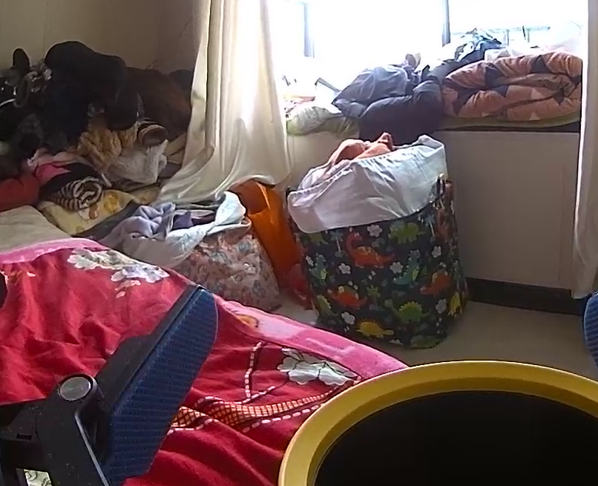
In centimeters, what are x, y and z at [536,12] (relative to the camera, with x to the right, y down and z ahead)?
(109.8, -108.2, 173.5)

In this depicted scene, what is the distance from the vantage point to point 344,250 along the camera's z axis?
1342 mm

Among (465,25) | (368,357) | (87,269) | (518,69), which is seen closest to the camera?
(368,357)

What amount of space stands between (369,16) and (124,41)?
153.6 cm

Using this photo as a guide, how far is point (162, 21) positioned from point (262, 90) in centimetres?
120.2

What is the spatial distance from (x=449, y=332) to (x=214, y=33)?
155.7 cm

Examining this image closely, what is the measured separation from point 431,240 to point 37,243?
3.638 ft

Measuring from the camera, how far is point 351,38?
248.1 centimetres

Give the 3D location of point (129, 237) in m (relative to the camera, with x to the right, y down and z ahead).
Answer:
(-0.614, 0.001, 1.567)

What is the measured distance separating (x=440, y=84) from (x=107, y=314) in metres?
1.380

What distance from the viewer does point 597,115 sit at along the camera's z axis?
101.2 cm

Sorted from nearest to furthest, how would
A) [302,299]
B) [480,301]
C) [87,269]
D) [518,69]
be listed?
1. [87,269]
2. [518,69]
3. [480,301]
4. [302,299]

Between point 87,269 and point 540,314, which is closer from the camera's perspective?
point 87,269

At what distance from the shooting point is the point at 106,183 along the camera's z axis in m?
1.846

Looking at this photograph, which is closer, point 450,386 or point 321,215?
point 450,386

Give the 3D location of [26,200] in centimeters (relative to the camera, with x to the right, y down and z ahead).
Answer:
(-112.2, -11.3, 160.7)

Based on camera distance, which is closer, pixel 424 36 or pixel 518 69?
pixel 518 69

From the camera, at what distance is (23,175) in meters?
1.640

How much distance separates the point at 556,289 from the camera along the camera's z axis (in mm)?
1385

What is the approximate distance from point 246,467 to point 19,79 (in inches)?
83.07

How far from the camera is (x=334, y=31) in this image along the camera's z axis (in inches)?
100.36

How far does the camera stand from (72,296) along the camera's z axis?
24.27 inches

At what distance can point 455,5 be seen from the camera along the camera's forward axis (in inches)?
79.22
